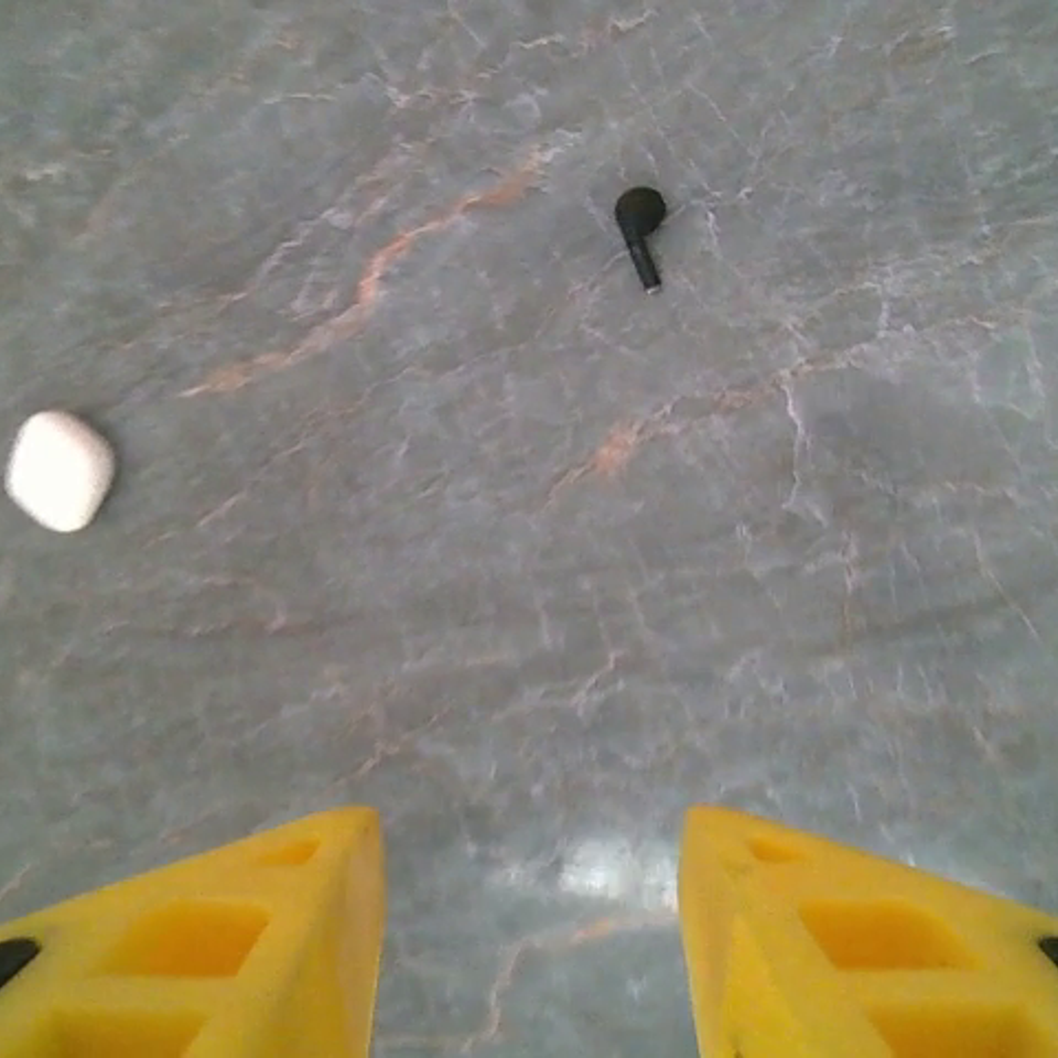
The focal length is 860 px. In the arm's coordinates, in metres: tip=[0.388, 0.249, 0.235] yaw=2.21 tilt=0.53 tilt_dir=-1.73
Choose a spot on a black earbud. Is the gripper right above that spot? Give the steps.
Black earbud: pixel (640, 210)
Spot straight below the gripper: (765, 578)
Offset right in the image ≈ -0.041 m
Offset up in the image ≈ 0.120 m
Image right, in the arm's axes = (cos(yaw), sin(yaw)) = (cos(2.21), sin(2.21)) = (-0.597, 0.803)
Image up, in the arm's axes = (-sin(yaw), cos(yaw)) = (-0.803, -0.597)
Move = offset right * image right + offset up * image up = -0.041 * (-0.597, 0.803) + 0.120 * (-0.803, -0.597) = (-0.072, -0.105) m
Target = tip + move = (0.388, 0.249) + (-0.072, -0.105) = (0.316, 0.144) m
Length of the move = sqrt((-0.072)^2 + (-0.105)^2) = 0.127 m
Lined up (within 0.02 m)? 0.127 >= 0.02, so no
